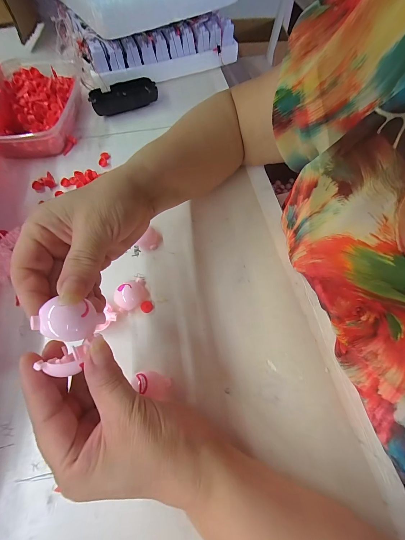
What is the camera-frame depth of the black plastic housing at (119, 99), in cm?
42.2
